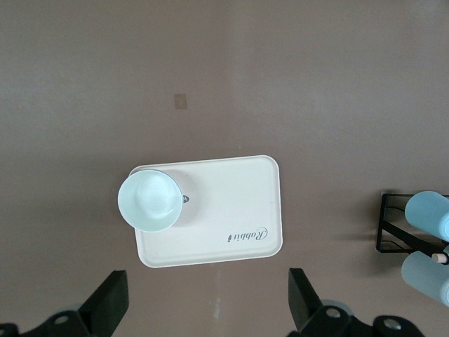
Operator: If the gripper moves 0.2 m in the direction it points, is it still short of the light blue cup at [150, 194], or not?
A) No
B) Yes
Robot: B
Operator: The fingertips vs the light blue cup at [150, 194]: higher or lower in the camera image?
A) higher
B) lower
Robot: B
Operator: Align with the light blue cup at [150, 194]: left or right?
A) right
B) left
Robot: B
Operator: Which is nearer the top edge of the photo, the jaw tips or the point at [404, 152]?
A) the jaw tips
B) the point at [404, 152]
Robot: B
